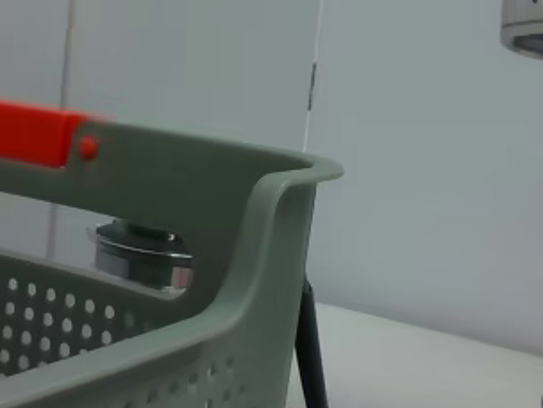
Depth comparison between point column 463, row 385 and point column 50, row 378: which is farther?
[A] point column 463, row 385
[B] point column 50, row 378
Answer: [A] point column 463, row 385
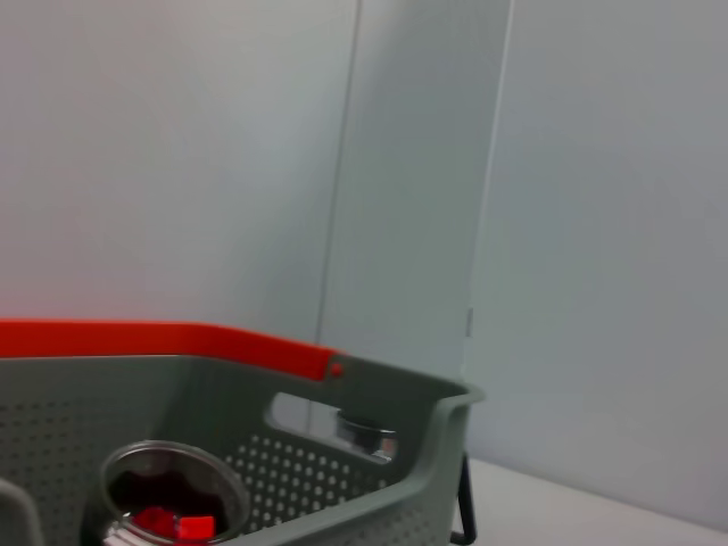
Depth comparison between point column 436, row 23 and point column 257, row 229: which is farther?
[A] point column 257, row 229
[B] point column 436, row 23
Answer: [B] point column 436, row 23
